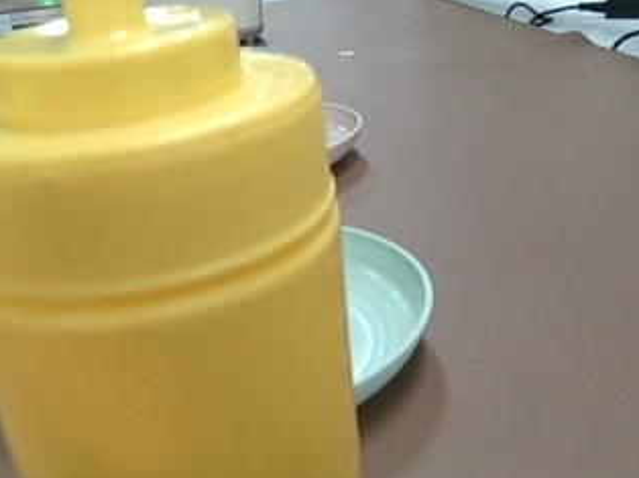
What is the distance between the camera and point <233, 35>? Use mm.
About 117 mm.
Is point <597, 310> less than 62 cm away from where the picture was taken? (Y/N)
Y.
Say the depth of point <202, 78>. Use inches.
About 4.3 in.
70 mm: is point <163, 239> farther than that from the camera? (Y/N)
Y.
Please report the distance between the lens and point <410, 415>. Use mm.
About 312 mm.
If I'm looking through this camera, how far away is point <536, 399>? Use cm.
About 31.4 cm.
